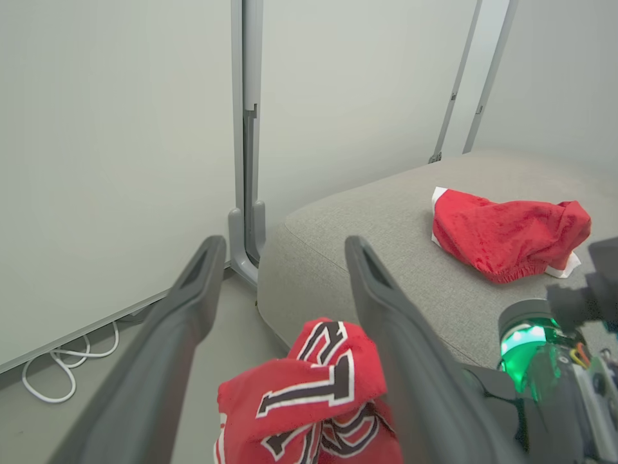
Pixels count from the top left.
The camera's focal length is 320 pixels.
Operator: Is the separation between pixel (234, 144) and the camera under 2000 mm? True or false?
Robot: true
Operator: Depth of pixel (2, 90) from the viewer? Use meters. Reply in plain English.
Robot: From the viewpoint of this photo, pixel (2, 90) is 0.412 m away.
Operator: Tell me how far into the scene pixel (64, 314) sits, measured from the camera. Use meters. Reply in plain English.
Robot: Pixel (64, 314) sits 0.616 m from the camera.
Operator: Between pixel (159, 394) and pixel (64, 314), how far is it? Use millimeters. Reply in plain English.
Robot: Measured in 3D, the distance from pixel (64, 314) to pixel (159, 394) is 743 mm.
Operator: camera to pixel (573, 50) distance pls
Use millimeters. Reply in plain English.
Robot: Pixel (573, 50) is at a depth of 1087 mm.
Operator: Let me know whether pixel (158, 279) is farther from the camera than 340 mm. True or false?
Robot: true
